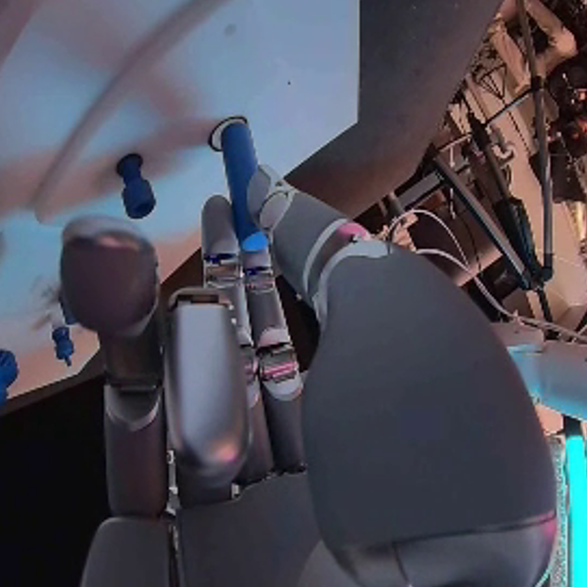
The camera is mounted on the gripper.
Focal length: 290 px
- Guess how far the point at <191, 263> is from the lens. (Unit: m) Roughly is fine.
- 0.29 meters
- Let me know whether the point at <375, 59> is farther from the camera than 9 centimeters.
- yes
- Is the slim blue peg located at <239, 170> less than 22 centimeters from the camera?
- yes
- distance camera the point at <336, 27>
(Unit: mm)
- 121 millimeters
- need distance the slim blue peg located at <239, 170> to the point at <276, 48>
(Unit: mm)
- 48 millimeters
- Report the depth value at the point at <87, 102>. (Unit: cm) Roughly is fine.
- 8 centimeters
